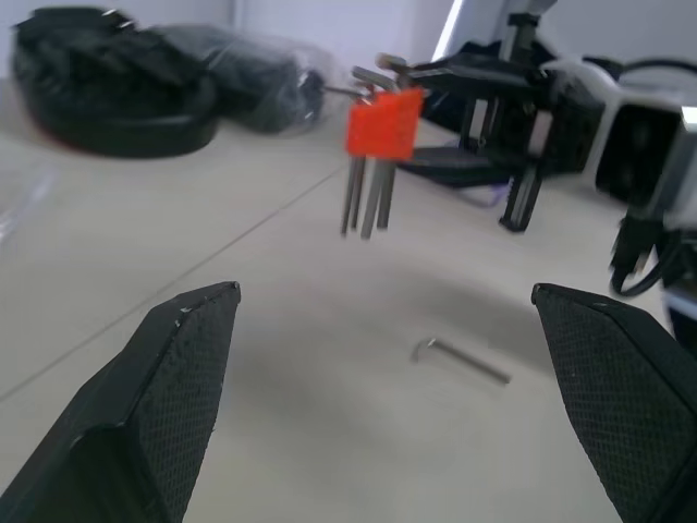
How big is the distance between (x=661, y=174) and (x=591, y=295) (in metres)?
0.131

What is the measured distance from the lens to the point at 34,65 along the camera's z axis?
41.1cm

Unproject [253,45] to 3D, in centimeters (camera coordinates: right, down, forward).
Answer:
(-11.5, -27.1, 52.6)

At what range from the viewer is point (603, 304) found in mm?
78

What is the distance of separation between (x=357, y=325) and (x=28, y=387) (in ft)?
0.666

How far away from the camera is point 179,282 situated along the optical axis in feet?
1.034

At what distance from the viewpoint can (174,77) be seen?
1.456 feet

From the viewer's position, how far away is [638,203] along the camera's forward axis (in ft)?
0.613

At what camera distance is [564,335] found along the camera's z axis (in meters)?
0.087

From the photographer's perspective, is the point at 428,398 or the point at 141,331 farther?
the point at 428,398

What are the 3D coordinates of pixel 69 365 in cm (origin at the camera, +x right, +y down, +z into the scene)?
(-16.0, 5.8, 24.6)

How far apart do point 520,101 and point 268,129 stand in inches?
15.79

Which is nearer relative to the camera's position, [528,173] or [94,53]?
[528,173]

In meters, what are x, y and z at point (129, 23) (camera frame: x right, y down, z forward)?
(-0.254, -0.282, 0.496)

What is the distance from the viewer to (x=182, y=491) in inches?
2.70

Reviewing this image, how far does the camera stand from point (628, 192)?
190mm

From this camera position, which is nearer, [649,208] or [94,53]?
[649,208]

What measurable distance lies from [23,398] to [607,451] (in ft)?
0.878

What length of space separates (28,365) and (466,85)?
0.274 m

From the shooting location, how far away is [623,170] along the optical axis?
189 mm

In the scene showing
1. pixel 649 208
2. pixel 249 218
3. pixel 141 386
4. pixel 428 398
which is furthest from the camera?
pixel 249 218

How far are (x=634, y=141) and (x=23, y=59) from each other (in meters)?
0.530

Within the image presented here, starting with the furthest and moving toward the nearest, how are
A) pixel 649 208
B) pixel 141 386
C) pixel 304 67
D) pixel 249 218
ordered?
pixel 304 67 → pixel 249 218 → pixel 649 208 → pixel 141 386
